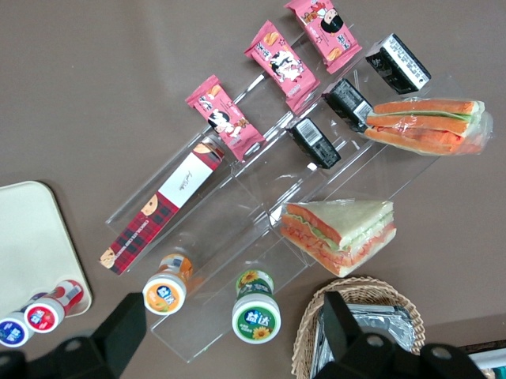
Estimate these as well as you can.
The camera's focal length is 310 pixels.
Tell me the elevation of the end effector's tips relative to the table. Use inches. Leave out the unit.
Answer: 15.4
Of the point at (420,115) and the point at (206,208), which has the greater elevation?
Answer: point at (420,115)
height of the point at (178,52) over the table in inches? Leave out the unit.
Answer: 0.0
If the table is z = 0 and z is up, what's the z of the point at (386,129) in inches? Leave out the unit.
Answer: 7.3
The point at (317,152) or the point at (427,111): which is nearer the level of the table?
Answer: point at (317,152)
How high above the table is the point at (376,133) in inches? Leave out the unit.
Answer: 6.6
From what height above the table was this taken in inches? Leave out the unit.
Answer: 21.0
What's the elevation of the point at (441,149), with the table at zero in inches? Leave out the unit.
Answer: 9.6
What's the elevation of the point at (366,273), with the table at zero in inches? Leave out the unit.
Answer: 0.0
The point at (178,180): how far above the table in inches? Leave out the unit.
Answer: 4.3
